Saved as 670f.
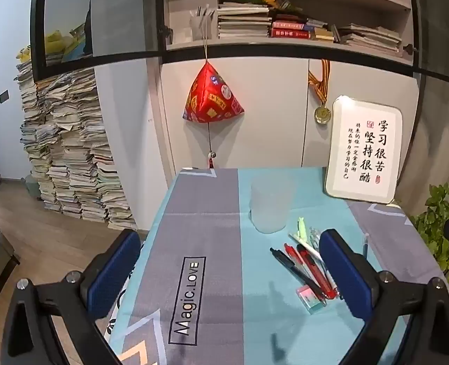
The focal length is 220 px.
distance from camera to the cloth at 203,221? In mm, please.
The depth is 435 mm.
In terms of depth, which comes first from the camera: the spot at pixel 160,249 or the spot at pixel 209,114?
I'd say the spot at pixel 160,249.
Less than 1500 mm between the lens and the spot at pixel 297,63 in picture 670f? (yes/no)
yes
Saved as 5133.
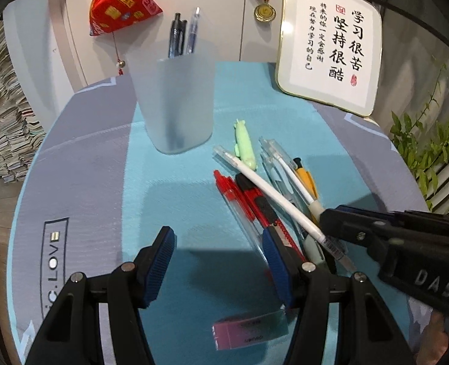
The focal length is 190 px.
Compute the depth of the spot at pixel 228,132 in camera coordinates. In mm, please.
Close to 195 mm.
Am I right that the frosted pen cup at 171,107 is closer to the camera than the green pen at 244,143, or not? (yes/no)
yes
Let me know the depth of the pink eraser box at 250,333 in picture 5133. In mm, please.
Close to 85 mm.
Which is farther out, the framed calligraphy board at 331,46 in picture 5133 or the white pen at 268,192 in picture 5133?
The framed calligraphy board is the more distant one.
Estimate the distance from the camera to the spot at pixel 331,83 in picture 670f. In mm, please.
Approximately 622 mm.
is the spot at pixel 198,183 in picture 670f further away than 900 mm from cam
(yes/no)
no
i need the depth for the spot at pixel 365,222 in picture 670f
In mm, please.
384 mm.
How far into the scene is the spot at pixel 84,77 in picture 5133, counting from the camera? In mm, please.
About 407 mm.
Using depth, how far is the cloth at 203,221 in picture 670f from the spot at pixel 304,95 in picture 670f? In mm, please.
547 mm or so.
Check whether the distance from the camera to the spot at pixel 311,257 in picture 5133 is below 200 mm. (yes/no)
yes
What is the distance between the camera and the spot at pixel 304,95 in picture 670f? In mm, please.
Approximately 661 mm.
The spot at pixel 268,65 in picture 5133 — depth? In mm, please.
Maybe 323 mm.
